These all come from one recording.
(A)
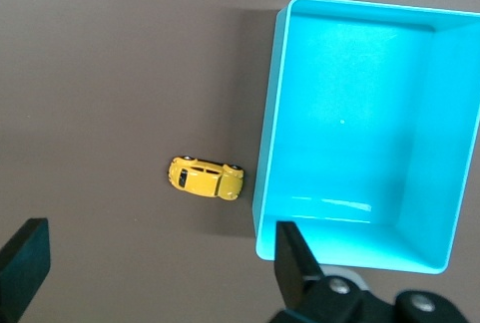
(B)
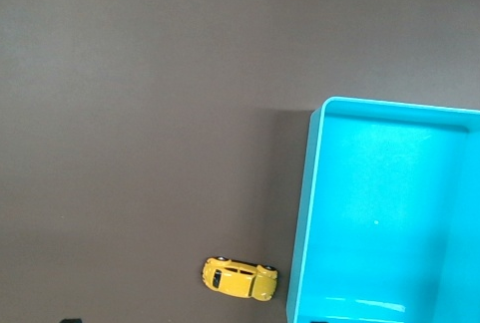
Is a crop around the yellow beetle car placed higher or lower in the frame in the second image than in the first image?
Lower.
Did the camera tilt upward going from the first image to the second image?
Yes.
